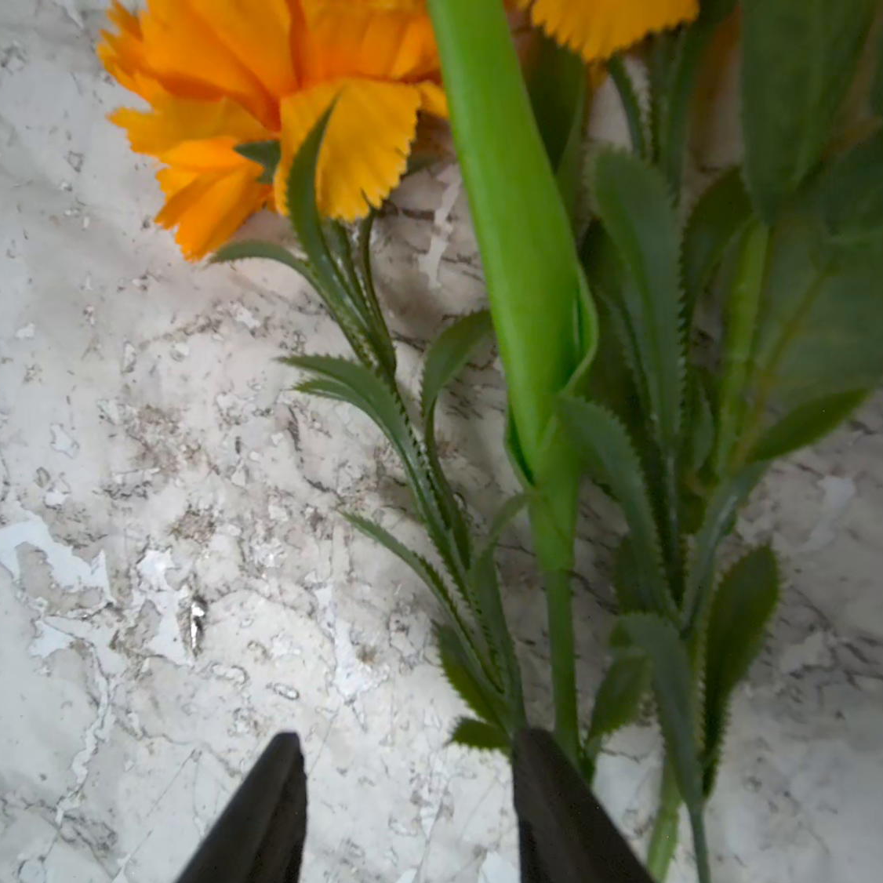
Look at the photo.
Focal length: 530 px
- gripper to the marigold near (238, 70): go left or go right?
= left
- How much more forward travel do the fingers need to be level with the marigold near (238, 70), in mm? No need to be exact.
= 47
